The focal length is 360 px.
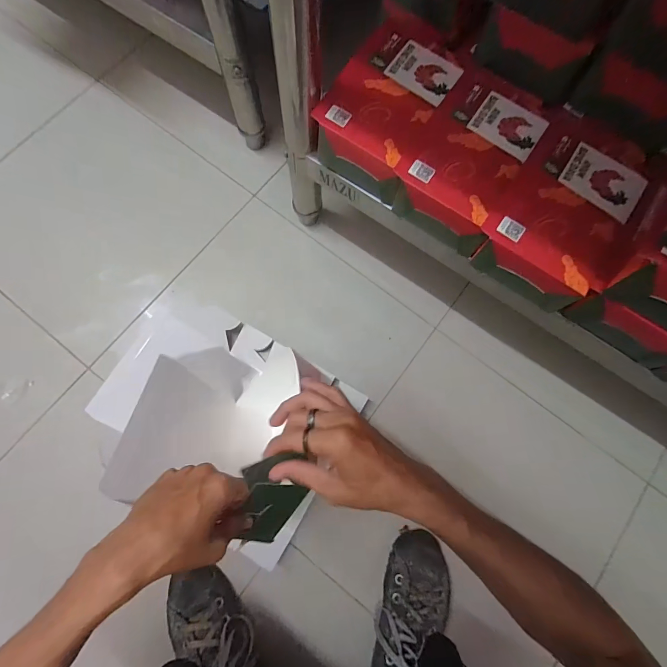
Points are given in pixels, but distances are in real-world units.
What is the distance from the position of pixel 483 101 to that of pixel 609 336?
11.78 inches

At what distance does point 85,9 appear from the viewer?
65.7 cm

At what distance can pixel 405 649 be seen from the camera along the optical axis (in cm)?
42.8

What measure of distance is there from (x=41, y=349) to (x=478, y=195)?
67.1 centimetres

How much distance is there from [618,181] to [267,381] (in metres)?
0.482

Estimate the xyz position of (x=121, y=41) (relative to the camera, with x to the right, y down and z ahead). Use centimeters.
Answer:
(-39.9, -55.0, 68.0)

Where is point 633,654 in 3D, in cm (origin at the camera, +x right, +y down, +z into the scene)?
(22.4, 23.9, 26.9)

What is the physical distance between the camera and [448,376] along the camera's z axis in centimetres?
59.7

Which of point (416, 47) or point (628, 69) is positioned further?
point (416, 47)

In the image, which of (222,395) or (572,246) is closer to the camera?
(572,246)

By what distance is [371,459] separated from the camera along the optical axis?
26.6cm

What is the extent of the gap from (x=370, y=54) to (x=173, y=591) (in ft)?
2.370

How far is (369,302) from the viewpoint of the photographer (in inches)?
26.77

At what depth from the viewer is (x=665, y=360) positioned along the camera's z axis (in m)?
0.376

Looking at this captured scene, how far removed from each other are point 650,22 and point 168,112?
0.749 m

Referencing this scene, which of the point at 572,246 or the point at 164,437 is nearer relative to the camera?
the point at 572,246

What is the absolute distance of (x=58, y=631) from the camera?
232 mm

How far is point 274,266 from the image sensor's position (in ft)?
2.236

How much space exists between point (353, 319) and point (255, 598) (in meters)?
0.464

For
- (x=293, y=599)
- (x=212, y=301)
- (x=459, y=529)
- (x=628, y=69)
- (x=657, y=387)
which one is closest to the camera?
(x=459, y=529)

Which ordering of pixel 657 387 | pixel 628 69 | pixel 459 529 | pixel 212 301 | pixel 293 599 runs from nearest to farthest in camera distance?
1. pixel 459 529
2. pixel 628 69
3. pixel 657 387
4. pixel 293 599
5. pixel 212 301

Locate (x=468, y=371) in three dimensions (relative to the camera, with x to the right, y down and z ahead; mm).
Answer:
(223, 63, 599)

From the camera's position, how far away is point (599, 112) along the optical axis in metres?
0.399
